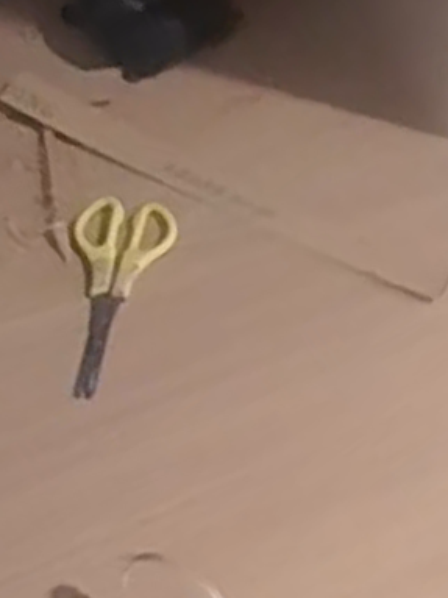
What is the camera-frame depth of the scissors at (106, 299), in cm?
62.9
